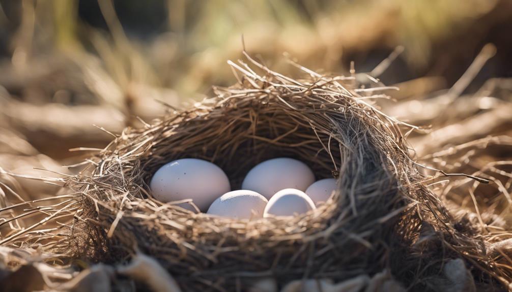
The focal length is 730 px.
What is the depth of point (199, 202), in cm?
49.8
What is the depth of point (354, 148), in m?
0.444
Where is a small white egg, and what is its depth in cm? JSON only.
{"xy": [190, 182], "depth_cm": 49.3}
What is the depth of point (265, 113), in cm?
51.7
